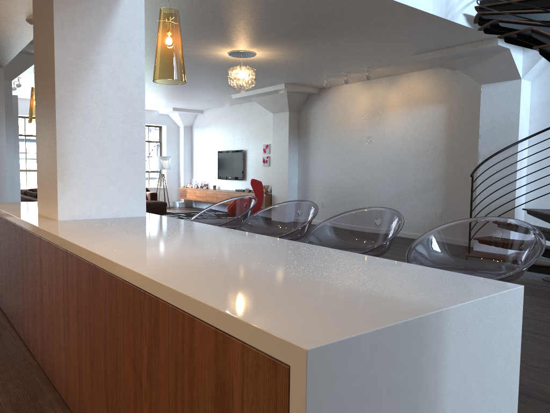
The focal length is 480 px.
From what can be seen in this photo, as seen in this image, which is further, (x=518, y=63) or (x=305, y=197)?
(x=305, y=197)

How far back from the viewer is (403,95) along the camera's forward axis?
28.6 ft

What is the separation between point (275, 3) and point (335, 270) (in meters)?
4.22

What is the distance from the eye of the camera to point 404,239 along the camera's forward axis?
8.58 meters

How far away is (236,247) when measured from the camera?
214cm

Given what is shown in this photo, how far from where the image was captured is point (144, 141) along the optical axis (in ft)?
11.2

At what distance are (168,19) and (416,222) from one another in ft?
23.8

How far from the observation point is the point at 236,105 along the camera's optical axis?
13105 mm

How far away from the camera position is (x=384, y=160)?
29.9 ft

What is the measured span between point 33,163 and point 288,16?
10.1 meters

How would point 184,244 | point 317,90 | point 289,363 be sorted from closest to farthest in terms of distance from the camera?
point 289,363 < point 184,244 < point 317,90

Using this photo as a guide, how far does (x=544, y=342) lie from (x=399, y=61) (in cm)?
543

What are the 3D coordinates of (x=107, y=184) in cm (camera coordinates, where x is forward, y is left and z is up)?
(328, 115, 15)

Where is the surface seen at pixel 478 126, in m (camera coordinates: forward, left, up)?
(7.61, -3.26, 1.27)

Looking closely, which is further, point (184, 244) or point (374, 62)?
point (374, 62)

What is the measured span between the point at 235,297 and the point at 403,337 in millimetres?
449

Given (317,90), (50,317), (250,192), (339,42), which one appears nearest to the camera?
(50,317)

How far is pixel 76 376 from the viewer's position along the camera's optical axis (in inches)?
88.5

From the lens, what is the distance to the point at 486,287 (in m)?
1.45

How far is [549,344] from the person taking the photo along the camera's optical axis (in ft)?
11.1

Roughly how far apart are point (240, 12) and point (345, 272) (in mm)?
4560

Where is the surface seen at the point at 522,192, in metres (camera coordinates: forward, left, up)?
(7.02, -3.64, 0.20)

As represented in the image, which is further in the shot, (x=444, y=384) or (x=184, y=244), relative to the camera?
(x=184, y=244)
